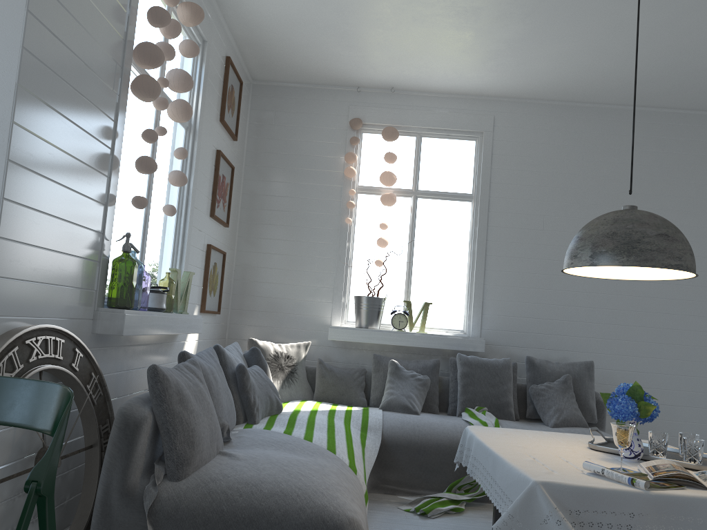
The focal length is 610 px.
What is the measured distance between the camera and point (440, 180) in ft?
20.6

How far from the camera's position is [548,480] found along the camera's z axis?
2281 mm

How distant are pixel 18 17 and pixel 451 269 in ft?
15.0

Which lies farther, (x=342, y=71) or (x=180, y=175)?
(x=342, y=71)

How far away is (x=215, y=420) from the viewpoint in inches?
120

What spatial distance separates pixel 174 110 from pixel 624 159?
4.51 m

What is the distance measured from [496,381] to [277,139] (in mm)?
3227

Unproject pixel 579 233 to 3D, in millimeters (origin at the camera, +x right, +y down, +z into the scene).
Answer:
(1085, -204, 2938)

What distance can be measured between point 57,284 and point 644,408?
272cm

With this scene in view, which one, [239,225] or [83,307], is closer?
[83,307]

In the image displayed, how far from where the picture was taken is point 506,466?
261cm

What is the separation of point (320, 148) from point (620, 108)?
3069 mm

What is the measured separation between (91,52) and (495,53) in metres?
3.54

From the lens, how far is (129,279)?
763cm

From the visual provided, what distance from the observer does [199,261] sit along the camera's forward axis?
16.3 feet

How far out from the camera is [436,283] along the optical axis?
619 cm

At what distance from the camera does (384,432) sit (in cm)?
470

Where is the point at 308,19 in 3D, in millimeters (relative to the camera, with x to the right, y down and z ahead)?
(-361, -2081, 4965)

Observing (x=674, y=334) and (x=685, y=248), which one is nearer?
(x=685, y=248)

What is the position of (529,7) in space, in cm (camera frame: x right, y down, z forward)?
(130, -198, 452)

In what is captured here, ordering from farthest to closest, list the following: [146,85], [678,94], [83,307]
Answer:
[678,94] > [146,85] > [83,307]

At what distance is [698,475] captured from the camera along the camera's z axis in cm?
256

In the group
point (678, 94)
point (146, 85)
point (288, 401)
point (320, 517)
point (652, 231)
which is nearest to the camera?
point (320, 517)
